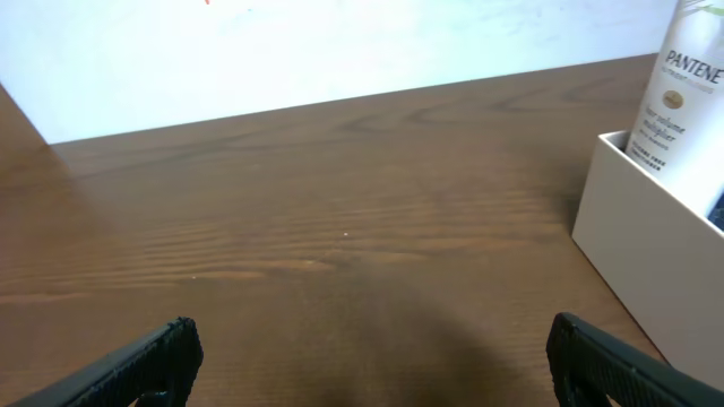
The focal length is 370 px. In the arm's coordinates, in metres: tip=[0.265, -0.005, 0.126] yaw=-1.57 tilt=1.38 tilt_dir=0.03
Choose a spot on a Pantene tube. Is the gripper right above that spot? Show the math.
Pantene tube: at (679, 95)
Spot straight below the gripper: below the image
Offset right in the image ≈ 0.157 m
Offset up in the image ≈ 0.121 m
Image right, in the arm's axes = (cos(yaw), sin(yaw)) = (cos(-1.57), sin(-1.57)) = (0.001, -1.000)
Image up, in the arm's axes = (-sin(yaw), cos(yaw)) = (1.000, 0.001)
Move = offset right · image right + offset up · image up = 0.157 · (0.001, -1.000) + 0.121 · (1.000, 0.001) = (0.121, -0.157) m
Target = tip + move = (0.265, -0.005) + (0.121, -0.157) = (0.386, -0.162) m
Length of the move = √(0.121² + (-0.157)²) = 0.198 m
Lined up (within 0.02 m)? 0.198 ≥ 0.02, so no
